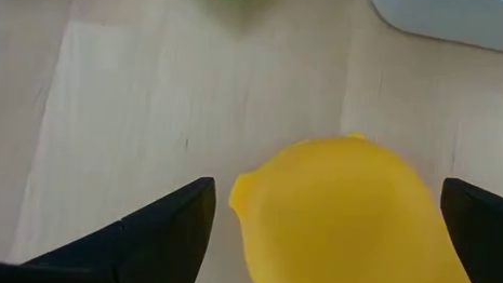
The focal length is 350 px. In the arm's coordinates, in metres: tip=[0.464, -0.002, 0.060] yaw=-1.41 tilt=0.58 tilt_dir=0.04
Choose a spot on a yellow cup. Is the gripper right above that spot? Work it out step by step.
Yellow cup: pixel (340, 224)
Where the gripper would land: (319, 192)
Error right in the image ≈ 0.007 m
Error up in the image ≈ -0.010 m
Image right, in the arm's axes = (cos(yaw), sin(yaw)) = (cos(-1.41), sin(-1.41)) = (0.160, -0.987)
Image up, in the arm's axes = (-sin(yaw), cos(yaw)) = (0.987, 0.160)
Move = error right · image right + error up · image up = 0.007 · (0.160, -0.987) + (-0.010) · (0.987, 0.160) = (-0.009, -0.009) m
Target = tip + move = (0.464, -0.002) + (-0.009, -0.009) = (0.455, -0.011) m
Length of the move = √((-0.009)² + (-0.009)²) = 0.013 m
Lined up (within 0.02 m)? 0.013 < 0.02, so yes
